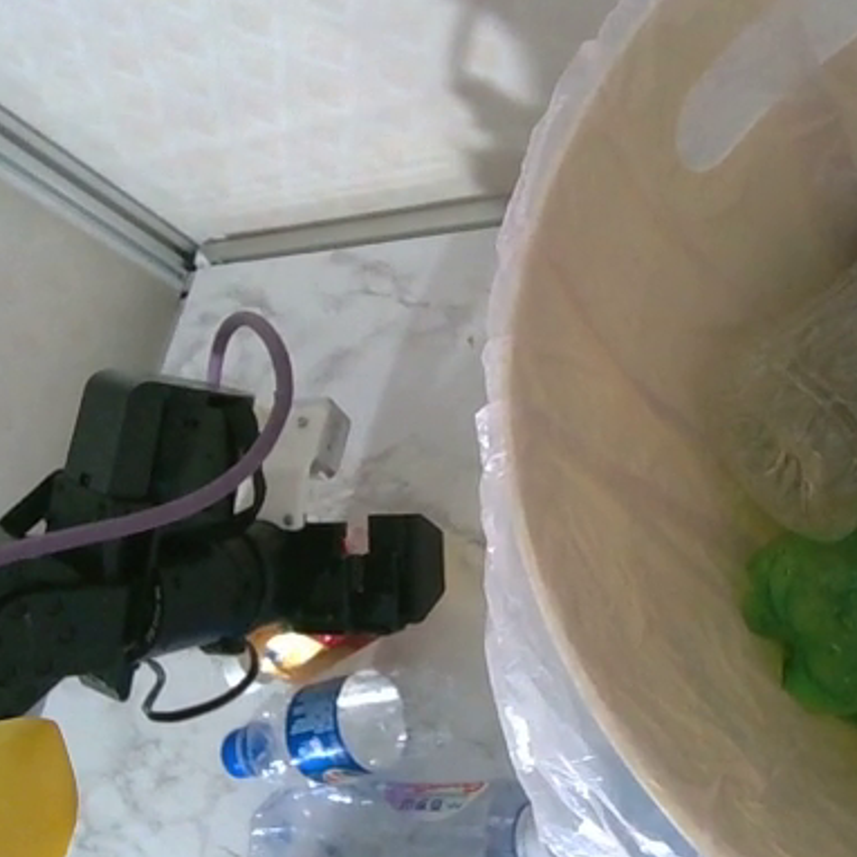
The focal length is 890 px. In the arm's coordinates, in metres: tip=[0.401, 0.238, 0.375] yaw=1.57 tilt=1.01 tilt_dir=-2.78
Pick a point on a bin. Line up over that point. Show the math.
Bin: at (633, 335)
Where the gripper would land: (694, 815)
Offset right in the image ≈ -0.020 m
Offset up in the image ≈ 0.122 m
Image right, in the arm's axes = (cos(yaw), sin(yaw)) = (cos(1.57), sin(1.57)) = (0.001, 1.000)
Image up, in the arm's axes = (-sin(yaw), cos(yaw)) = (-1.000, 0.001)
Move = offset right * image right + offset up * image up = -0.020 * (0.001, 1.000) + 0.122 * (-1.000, 0.001) = (-0.122, -0.020) m
Goal = tip + move = (0.401, 0.238) + (-0.122, -0.020) = (0.279, 0.218) m
Length of the move = sqrt((-0.122)^2 + (-0.020)^2) = 0.124 m
Lined up already (within 0.02 m)? 0.124 >= 0.02, so no
